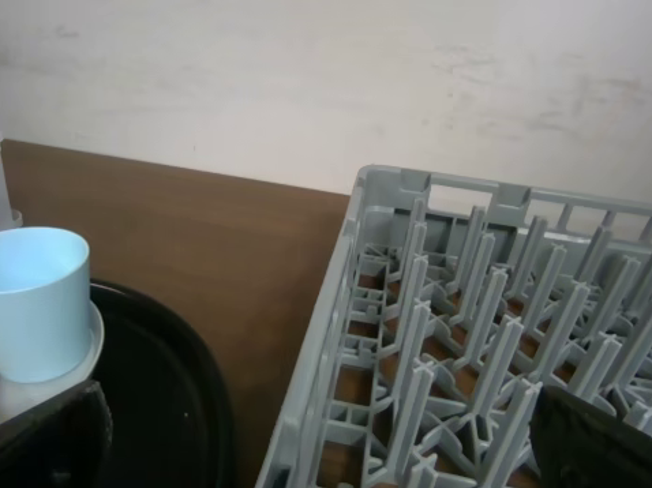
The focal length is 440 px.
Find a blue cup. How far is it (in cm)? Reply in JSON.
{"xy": [21, 300], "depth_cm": 24.3}
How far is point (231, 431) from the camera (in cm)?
26.1
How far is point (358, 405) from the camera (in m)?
0.286
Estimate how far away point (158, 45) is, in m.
0.598
